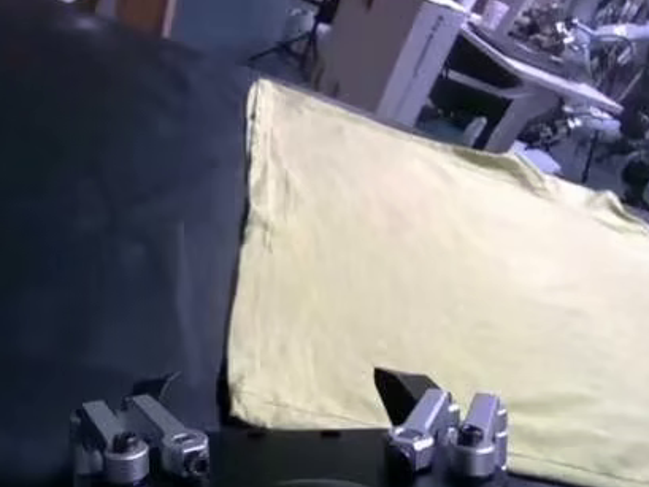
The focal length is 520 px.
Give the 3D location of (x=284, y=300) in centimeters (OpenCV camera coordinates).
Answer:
(-2.9, 4.0, 36.2)

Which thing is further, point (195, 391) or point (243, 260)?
point (243, 260)

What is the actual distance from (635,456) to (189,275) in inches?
12.64

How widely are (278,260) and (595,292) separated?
35.1 centimetres

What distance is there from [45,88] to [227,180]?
0.207 meters

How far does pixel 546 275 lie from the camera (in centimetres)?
55.2

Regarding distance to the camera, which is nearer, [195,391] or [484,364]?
[195,391]

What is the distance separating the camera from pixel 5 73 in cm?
47.7

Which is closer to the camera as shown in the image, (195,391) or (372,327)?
(195,391)

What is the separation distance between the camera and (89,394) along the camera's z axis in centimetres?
24.0

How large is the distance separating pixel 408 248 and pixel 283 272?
150mm

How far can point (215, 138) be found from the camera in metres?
0.532

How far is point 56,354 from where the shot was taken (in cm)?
25.0

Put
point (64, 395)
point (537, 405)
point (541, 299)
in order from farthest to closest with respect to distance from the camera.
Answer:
point (541, 299), point (537, 405), point (64, 395)

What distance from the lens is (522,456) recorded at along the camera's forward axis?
32.4cm

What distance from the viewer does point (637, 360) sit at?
1.580ft

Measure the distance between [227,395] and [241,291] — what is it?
0.304 feet

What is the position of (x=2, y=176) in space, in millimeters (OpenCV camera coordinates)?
(-232, -48, 351)

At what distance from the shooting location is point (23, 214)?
32.8 cm

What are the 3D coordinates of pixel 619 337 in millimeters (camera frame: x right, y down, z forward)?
(267, 86, 506)

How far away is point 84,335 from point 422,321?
24.4 cm

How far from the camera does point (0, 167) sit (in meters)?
0.360

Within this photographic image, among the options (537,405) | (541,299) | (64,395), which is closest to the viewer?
(64,395)
